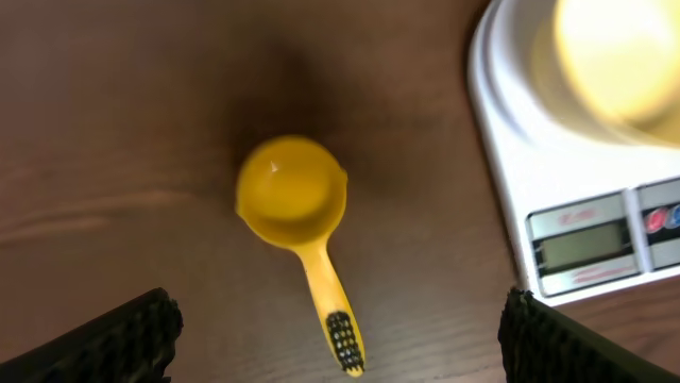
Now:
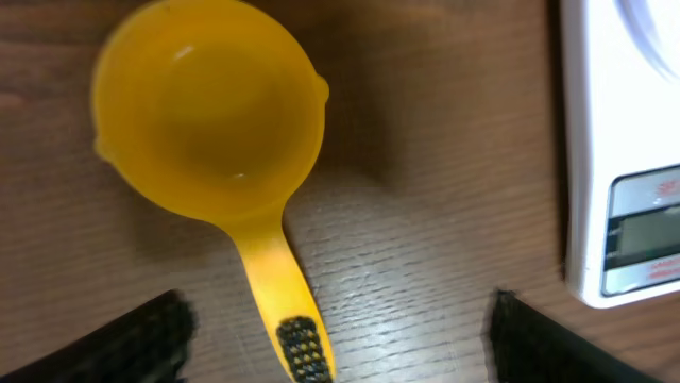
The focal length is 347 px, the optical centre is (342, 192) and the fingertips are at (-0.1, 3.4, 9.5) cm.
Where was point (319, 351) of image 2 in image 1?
[353, 338]
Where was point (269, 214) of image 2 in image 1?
[319, 242]
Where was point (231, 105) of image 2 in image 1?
[297, 189]
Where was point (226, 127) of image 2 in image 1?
[296, 200]
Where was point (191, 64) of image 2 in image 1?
[278, 170]
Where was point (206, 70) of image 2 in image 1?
[285, 172]
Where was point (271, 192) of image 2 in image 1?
[320, 228]
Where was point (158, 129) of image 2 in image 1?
[263, 203]
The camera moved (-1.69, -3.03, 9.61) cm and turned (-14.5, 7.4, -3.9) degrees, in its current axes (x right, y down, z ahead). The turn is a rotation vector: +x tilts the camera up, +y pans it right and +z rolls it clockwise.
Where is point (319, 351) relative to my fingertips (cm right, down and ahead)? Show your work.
In image 1: (353, 338)
Lens distortion: small
Without the rotation = (353, 338) rotated by (14.5, -7.4, 3.9) degrees = (302, 242)
Disparity in y = 242 − 351 = -109 px
Pixels from centre = 242 − 192 = 50 px
Depth = (focal length × move down − pixels from centre × move ahead) ÷ disparity = (347 × (-3.03) − 50 × 9.61) ÷ (-109) = (-1051.41 − 480.5) ÷ (-109) = -1531.91 ÷ (-109) = 14.1 cm
Right of the camera = (x − centre x) × depth ÷ focal length = (319 − 342) × 14.1 ÷ 347 = -0.9 cm
Down from the camera = (y − centre y) × depth ÷ focal length = (351 − 192) × 14.1 ÷ 347 = 6.5 cm
Offset = (right, down, depth) − fingertips = (-0.9, 6.5, 14.1) − (-0.1, 3.4, 9.5) = (-0.8, 3.1, 4.6) cm
Between the fingers? no
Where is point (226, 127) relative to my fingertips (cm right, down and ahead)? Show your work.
In image 1: (296, 200)
Lens distortion: small
Without the rotation = (296, 200) rotated by (14.5, -7.4, 3.9) degrees = (250, 105)
Disparity in x = 250 − 226 = 24 px
Pixels from centre = 250 − 342 = -92 px
Depth = (focal length × move right − pixels from centre × move ahead) ÷ disparity = (347 × (-1.69) − (-92) × 9.61) ÷ 24 = (-586.43 − (-884.12)) ÷ 24 = 297.69 ÷ 24 = 12.4 cm
Right of the camera = (x − centre x) × depth ÷ focal length = (226 − 342) × 12.4 ÷ 347 = -4.1 cm
Down from the camera = (y − centre y) × depth ÷ focal length = (127 − 192) × 12.4 ÷ 347 = -2.3 cm
Offset = (right, down, depth) − fingertips = (-4.1, -2.3, 12.4) − (-0.1, 3.4, 9.5) = (-4.0, -5.7, 2.9) cm
Between the fingers? no
